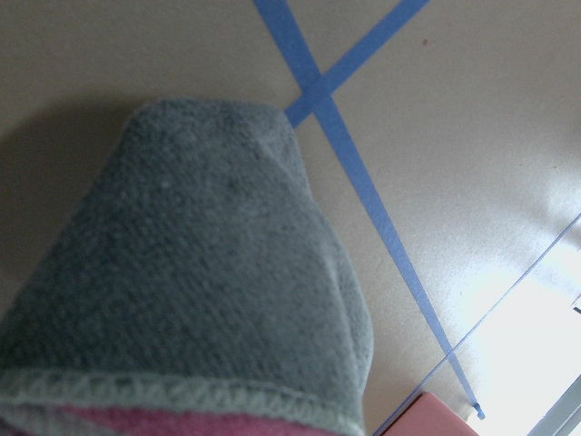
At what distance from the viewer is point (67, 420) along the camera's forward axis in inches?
2.85

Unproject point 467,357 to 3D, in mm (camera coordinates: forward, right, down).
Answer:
(516, 217, 173)

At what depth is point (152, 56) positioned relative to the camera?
124 mm

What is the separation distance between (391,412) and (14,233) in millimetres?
432

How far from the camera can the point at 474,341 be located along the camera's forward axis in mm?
497

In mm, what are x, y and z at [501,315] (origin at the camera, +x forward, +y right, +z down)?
(505, 253, 119)

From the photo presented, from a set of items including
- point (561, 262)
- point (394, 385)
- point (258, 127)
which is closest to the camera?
point (258, 127)

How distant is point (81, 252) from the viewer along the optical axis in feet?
0.283

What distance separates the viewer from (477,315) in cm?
44.6

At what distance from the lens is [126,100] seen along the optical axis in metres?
0.126

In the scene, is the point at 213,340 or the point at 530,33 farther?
the point at 530,33

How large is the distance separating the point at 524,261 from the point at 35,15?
47.1 cm

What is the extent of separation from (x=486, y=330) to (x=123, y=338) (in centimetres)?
51.2

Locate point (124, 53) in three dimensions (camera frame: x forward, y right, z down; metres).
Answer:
(0.119, -0.047, -0.047)

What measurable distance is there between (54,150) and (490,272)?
38.7cm

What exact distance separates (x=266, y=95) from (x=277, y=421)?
113 millimetres

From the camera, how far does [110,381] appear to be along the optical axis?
0.068 metres

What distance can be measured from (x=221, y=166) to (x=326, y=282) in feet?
0.130

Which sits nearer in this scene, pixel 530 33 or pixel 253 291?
pixel 253 291

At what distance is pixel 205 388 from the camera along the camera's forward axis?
0.071 meters

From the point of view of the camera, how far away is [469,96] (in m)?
0.229

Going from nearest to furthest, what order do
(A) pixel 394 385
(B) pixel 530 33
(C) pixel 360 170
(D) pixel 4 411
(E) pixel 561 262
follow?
(D) pixel 4 411 → (C) pixel 360 170 → (B) pixel 530 33 → (A) pixel 394 385 → (E) pixel 561 262
